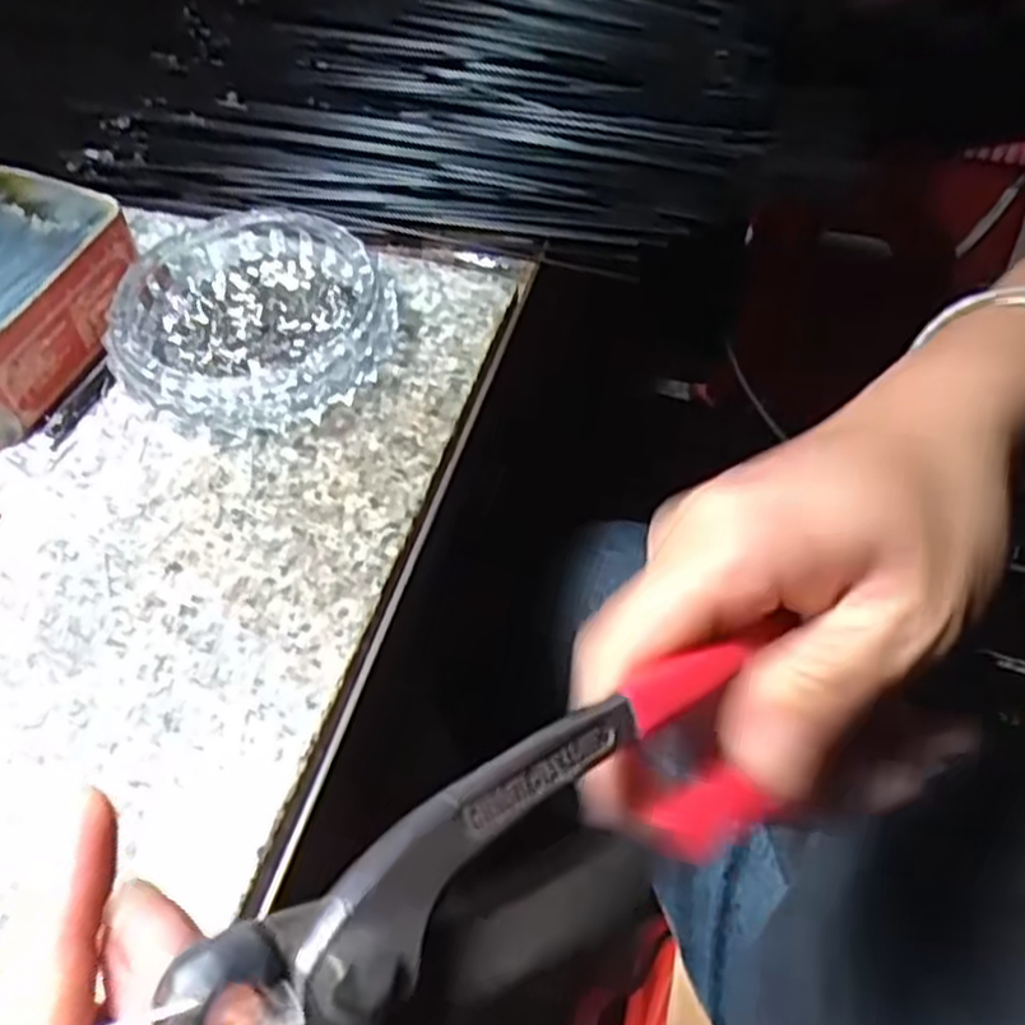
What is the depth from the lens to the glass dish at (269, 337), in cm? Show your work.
Opposite edges: (107, 323), (398, 323)
Physical span parallel to the image plane ≈ 13.1 cm
Apparent span = 398 - 107 = 291 px
Focal length ≈ 920 px
Distance = focal length × physical span / apparent span = 920 × 13.1 / 291 = 41.4 cm
